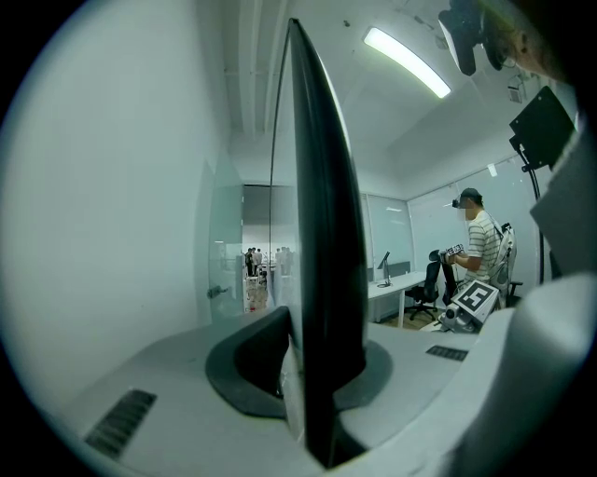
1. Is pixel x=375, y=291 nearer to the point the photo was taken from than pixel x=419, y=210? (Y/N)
Y.
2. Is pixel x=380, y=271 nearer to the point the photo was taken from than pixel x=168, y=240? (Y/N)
N.
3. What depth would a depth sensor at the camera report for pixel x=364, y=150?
Maybe 2.55 m.
